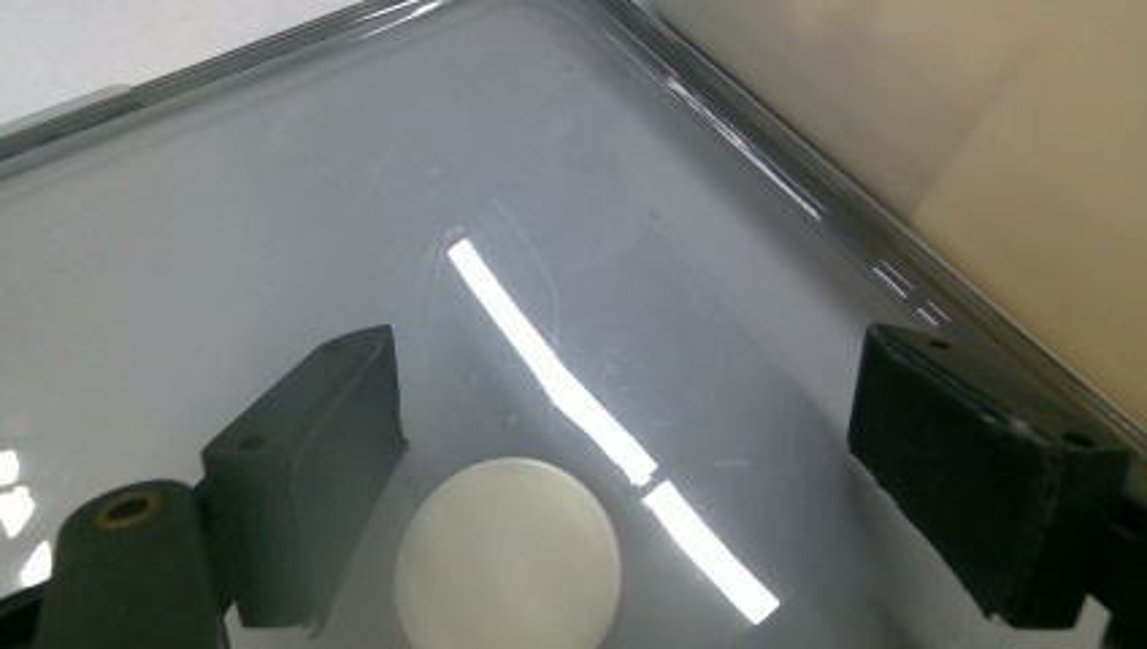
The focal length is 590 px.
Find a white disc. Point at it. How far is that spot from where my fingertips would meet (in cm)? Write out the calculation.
Where the fingertips would meet: pixel (618, 368), depth: about 11.2 cm
White disc: pixel (507, 569), depth: about 9.3 cm
Ahead = object depth - fingertip depth = 9.3 - 11.2 = -1.9 cm
Right of the fingertips: about -1.9 cm
Down from the fingertips: about 3.1 cm
Total distance = sqrt(ahead^2 + right^2 + down^2) = sqrt((-1.9)^2 + (-1.9)^2 + 3.1^2) = 4.1 cm
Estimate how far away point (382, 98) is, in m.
0.151
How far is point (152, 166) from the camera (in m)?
0.140
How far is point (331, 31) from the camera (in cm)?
16.6
